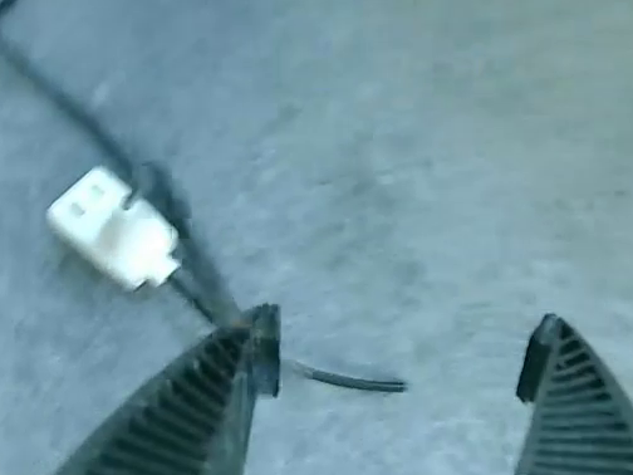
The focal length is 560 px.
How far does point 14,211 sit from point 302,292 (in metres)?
0.14

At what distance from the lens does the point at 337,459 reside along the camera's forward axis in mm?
269

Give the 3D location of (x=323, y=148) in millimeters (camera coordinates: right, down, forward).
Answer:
(3, -43, 275)

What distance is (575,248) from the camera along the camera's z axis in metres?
0.28

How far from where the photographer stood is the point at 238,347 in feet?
0.37

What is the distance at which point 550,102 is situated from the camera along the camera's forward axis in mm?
283

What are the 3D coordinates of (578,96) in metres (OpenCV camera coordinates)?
(0.133, -0.072, 0.284)

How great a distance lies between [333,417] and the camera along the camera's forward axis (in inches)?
10.63

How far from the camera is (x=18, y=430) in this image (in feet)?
0.86

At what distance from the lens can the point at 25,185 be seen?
0.878 ft

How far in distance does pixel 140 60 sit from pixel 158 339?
0.436 feet

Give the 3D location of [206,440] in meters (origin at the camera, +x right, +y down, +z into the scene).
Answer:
(-0.017, 0.032, 0.090)

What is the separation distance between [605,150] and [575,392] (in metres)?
0.22

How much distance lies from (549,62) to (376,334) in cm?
16.3

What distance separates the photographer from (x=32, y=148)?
0.27 metres

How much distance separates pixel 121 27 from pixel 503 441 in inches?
10.62

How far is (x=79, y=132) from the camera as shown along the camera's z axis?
269 millimetres

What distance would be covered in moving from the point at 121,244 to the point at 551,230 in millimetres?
204
